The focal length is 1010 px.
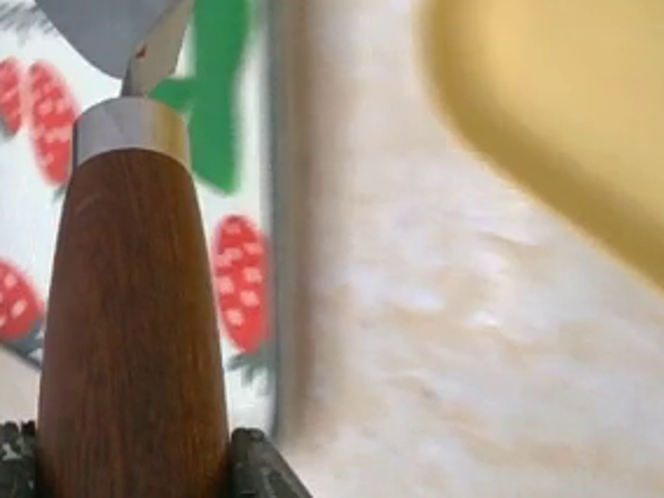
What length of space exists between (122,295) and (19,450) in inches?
1.01

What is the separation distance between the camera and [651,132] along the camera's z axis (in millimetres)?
245

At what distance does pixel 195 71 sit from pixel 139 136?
7.96 inches

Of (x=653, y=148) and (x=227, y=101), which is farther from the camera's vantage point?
(x=227, y=101)

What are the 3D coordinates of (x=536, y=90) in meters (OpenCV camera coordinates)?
(0.049, -0.039, 0.262)

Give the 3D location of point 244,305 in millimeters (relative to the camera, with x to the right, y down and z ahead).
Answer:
(-32, 20, 362)

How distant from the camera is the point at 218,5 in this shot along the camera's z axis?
1.100ft

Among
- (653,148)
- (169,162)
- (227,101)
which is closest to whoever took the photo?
(169,162)

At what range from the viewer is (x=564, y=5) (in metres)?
0.25

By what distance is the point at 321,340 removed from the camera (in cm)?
34.3

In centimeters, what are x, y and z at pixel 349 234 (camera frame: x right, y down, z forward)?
(0.4, -0.4, 32.4)

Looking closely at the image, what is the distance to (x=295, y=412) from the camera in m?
0.36

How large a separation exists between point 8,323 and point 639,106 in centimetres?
35.1

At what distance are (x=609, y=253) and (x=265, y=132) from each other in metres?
0.12

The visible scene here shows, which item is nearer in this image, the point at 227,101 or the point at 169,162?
the point at 169,162

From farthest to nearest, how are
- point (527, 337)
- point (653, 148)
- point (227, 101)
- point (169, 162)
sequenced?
point (227, 101) → point (527, 337) → point (653, 148) → point (169, 162)

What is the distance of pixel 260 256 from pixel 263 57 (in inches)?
2.65

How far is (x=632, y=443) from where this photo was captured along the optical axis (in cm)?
26.7

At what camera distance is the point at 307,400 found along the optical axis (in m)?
0.35

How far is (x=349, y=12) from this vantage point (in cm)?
30.2

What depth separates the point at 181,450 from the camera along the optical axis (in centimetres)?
12.4
